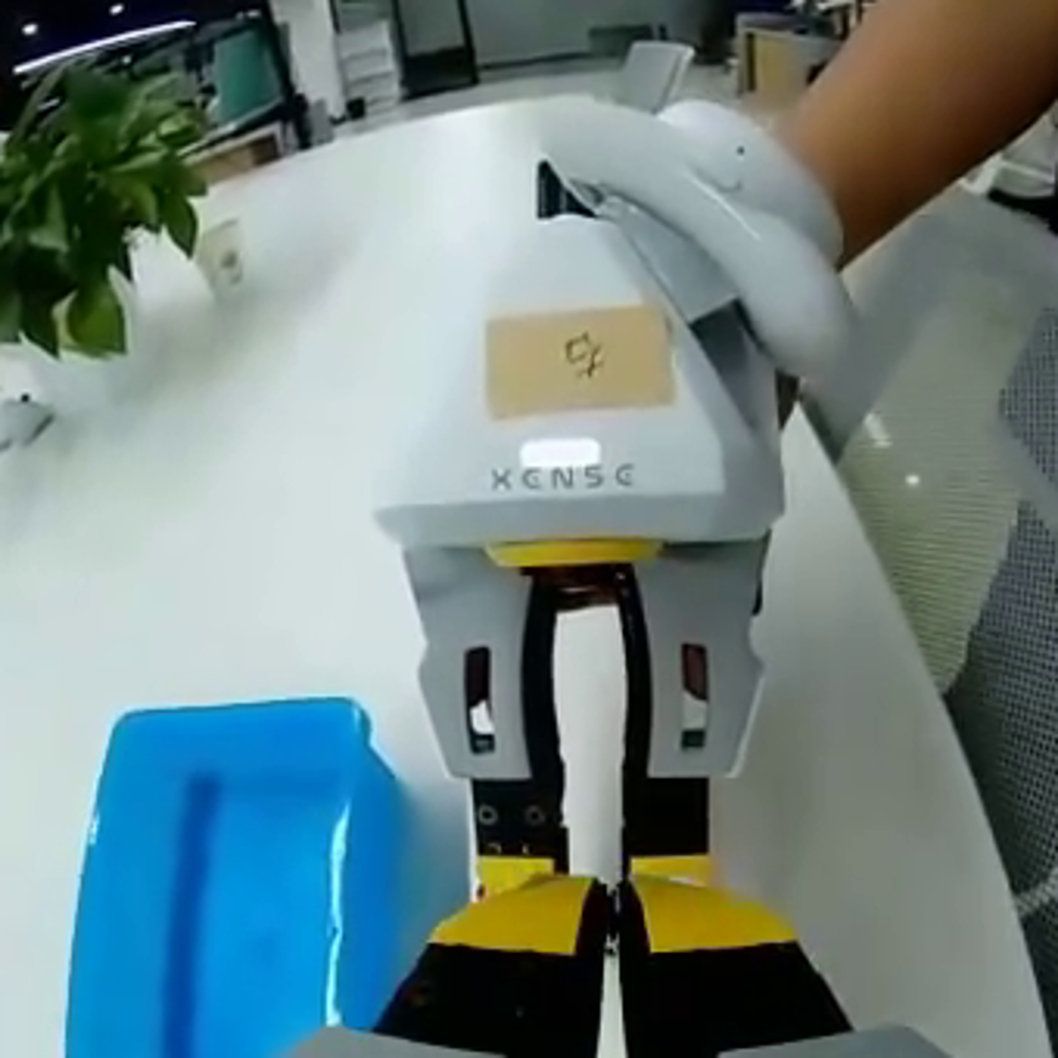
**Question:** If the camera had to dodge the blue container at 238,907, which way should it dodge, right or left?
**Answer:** Right.

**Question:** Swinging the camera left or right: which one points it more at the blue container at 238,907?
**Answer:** Left.

